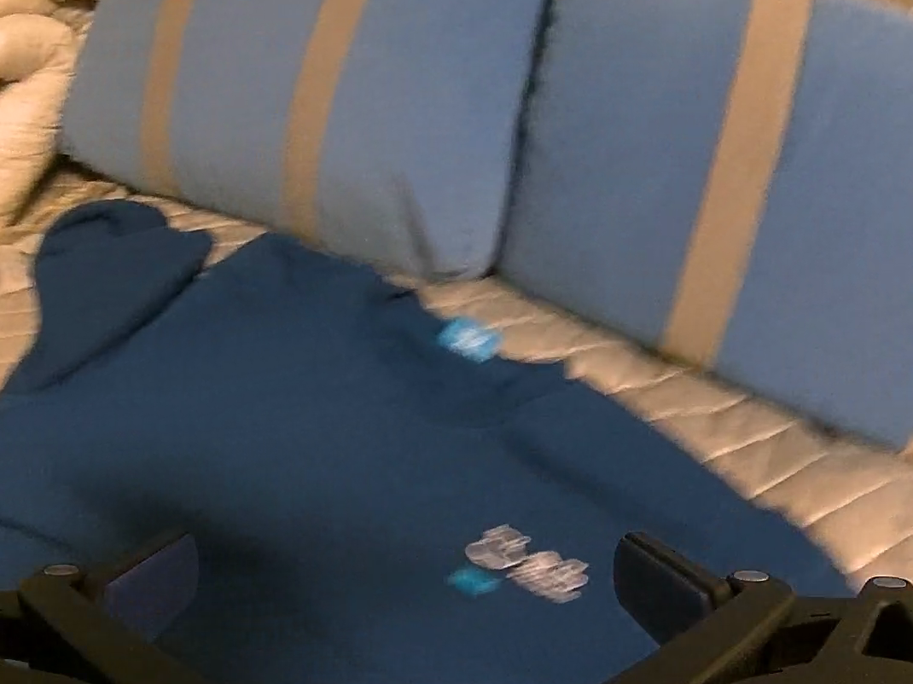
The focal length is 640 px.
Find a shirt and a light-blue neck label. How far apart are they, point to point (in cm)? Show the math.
Shirt: pixel (262, 433), depth ≈ 39.3 cm
Light-blue neck label: pixel (465, 336), depth ≈ 47.1 cm
Gap across the image ≈ 14.9 cm
Depth gap = 47.1 − 39.3 = 7.8 cm
Distance = √(gap across the image² + depth gap²) = √(14.9² + 7.8²) = 16.8 cm
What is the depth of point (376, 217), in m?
0.561
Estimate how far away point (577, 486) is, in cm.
37.8
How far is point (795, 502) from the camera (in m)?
0.360
